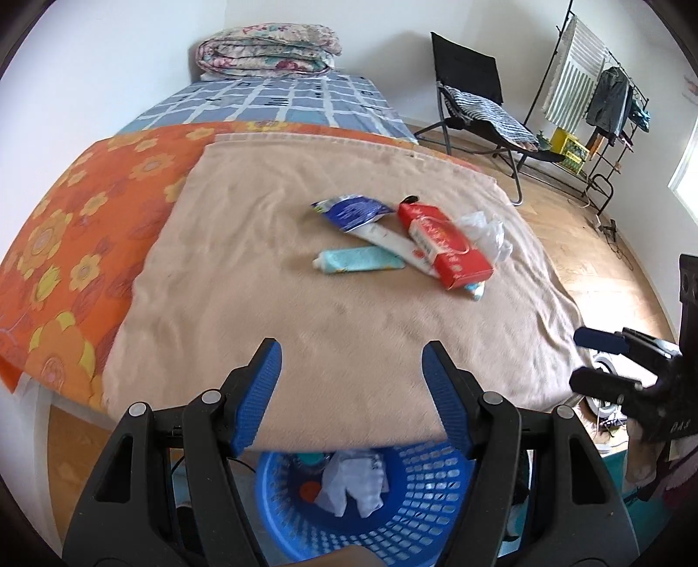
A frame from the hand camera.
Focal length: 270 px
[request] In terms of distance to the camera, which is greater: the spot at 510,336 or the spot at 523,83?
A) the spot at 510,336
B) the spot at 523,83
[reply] B)
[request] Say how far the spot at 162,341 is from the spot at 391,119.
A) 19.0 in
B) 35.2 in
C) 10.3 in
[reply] B)
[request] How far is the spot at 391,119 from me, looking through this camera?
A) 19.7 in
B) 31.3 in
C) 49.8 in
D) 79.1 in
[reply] B)
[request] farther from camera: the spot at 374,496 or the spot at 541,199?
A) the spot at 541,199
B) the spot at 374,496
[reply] A)
